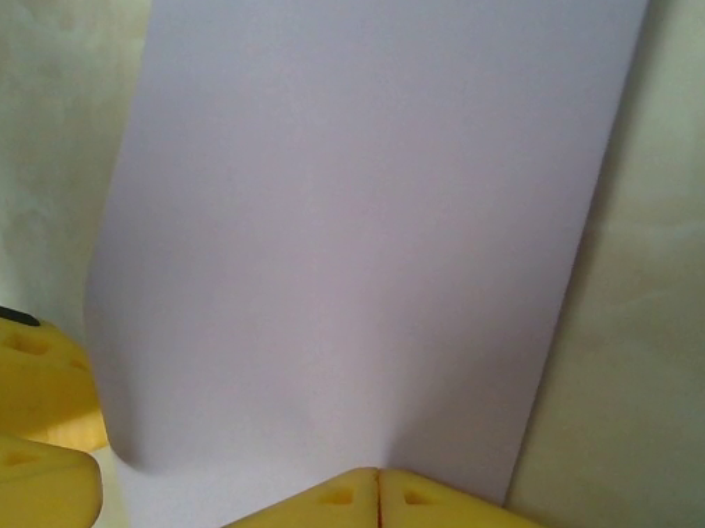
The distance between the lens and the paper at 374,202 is 8.9 cm.
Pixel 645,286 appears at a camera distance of 6.4 cm.
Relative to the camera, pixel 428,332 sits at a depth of 8.5 cm.
